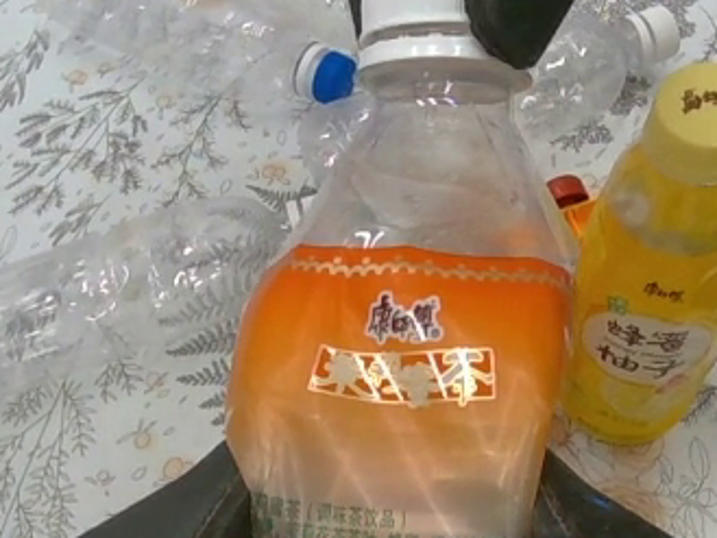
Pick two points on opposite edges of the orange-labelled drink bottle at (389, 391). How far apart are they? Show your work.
Real size ≈ 4.2 cm
Endpoints: (230, 381), (554, 402)
Size in pixels = √((554 − 230)² + (402 − 381)²) = 325 px
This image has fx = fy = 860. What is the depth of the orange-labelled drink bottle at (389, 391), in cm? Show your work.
Depth = focal length × real size / size in pixels = 860 × 4.2 / 325 = 11.1 cm
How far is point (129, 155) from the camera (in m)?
0.525
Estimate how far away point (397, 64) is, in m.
0.142
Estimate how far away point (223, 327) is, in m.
0.467
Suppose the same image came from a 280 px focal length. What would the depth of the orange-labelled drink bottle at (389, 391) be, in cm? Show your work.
Depth = focal length × real size / size in pixels = 280 × 4.2 / 325 = 3.6 cm
